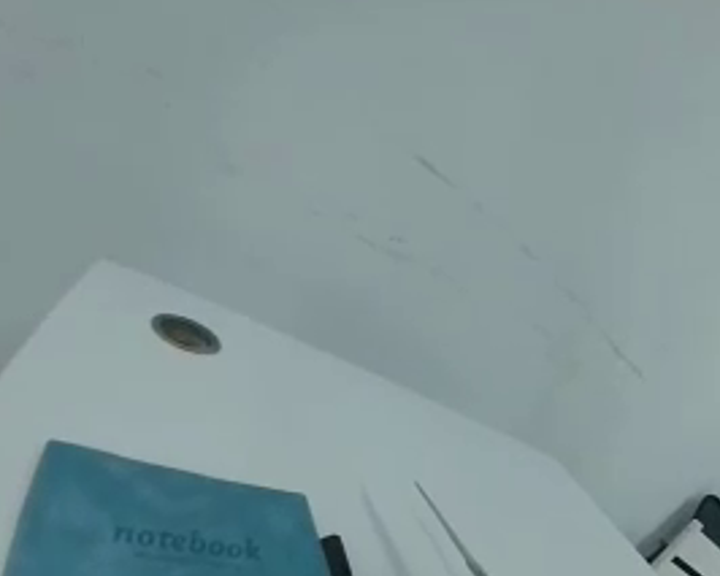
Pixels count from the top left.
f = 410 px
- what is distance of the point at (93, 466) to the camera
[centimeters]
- 17.2 centimeters.
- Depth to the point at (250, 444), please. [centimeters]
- 27.3 centimeters.
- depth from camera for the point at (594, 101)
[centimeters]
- 75.6 centimeters.
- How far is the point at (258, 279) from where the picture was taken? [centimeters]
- 69.9 centimeters.
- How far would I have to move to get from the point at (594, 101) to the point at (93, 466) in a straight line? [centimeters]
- 93.8 centimeters.
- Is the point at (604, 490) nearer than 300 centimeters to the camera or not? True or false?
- True.
